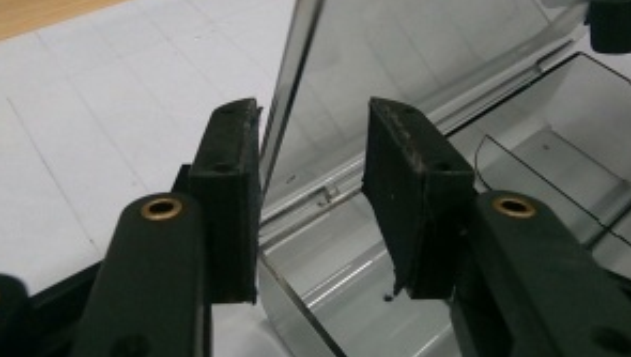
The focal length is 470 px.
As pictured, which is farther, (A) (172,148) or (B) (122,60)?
(B) (122,60)

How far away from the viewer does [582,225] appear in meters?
0.214

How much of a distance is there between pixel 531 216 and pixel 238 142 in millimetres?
53

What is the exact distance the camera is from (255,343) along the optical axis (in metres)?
0.168

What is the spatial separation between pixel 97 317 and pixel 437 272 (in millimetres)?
61

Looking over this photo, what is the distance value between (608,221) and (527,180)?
38 mm

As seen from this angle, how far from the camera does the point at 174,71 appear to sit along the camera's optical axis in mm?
252

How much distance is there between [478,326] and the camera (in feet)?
0.267

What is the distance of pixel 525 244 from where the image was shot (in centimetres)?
7.1

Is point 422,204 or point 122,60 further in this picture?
point 122,60

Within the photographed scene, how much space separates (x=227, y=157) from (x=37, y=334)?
4.1cm

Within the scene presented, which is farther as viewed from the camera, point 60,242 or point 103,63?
point 103,63

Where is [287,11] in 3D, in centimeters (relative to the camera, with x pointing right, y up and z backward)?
(-1.8, 10.8, -29.8)

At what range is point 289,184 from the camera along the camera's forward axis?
15.1 centimetres

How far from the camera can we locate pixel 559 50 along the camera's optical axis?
219 millimetres

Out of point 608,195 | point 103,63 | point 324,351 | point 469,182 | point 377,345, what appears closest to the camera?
point 469,182

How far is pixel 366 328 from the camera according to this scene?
6.91 inches

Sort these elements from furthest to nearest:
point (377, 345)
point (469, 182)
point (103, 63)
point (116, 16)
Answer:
1. point (116, 16)
2. point (103, 63)
3. point (377, 345)
4. point (469, 182)

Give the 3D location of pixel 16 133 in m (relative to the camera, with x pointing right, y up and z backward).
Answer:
(-0.144, 0.022, -0.214)

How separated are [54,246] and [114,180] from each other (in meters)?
0.038

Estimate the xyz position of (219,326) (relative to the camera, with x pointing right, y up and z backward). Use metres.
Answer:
(-0.035, -0.054, -0.170)

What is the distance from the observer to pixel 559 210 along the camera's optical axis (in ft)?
0.714

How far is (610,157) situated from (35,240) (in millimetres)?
264
